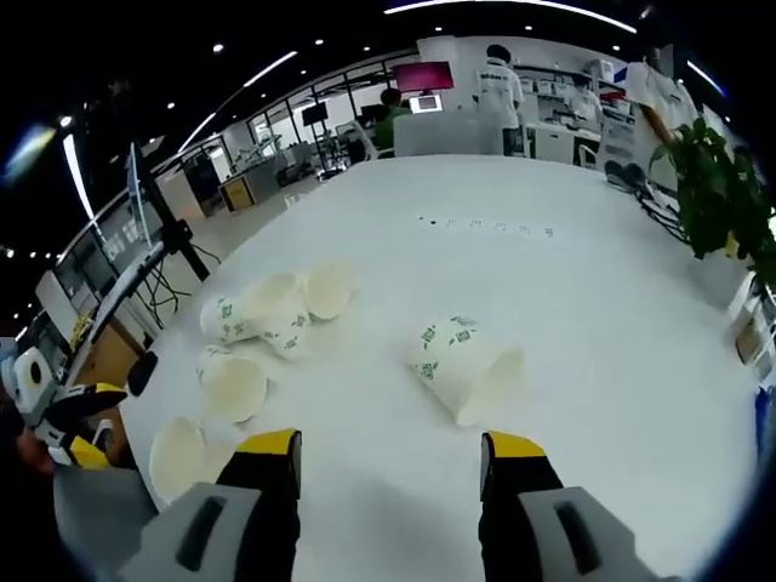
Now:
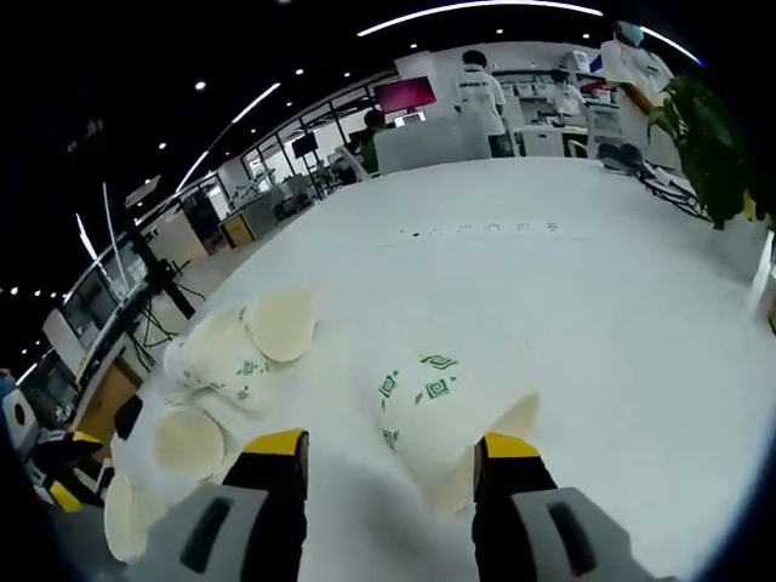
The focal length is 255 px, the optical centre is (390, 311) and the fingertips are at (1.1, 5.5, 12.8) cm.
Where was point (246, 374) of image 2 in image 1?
[298, 325]
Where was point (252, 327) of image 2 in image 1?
[306, 287]
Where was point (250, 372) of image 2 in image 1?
[301, 325]
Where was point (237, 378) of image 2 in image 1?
[290, 329]
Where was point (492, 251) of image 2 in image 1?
[500, 246]
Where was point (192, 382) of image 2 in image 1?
[230, 335]
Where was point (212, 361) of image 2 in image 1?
[272, 313]
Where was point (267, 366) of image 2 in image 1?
[311, 322]
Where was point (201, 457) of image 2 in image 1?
[245, 400]
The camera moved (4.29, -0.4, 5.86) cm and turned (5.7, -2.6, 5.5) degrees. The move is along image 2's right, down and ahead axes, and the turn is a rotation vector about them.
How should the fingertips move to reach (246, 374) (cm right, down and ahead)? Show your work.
Match in image 1: (298, 325)
Lens distortion: too large to triangulate
Estimated depth ~ 18.8 cm
Right of the camera ~ -12.2 cm
Down from the camera ~ 5.3 cm
Offset = (right, down, depth) - fingertips = (-12.2, 5.3, 18.8) - (1.1, 5.5, 12.8) = (-13.3, -0.2, 6.0) cm
Would the fingertips close on that exact spot? no
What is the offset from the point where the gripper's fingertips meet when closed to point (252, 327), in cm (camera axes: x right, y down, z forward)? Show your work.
Match in image 1: (306, 287)
Lens distortion: too large to triangulate
Estimated depth ~ 19.9 cm
Right of the camera ~ -12.0 cm
Down from the camera ~ 1.4 cm
Offset = (right, down, depth) - fingertips = (-12.0, 1.4, 19.9) - (1.1, 5.5, 12.8) = (-13.1, -4.1, 7.1) cm
Would the fingertips close on that exact spot? no
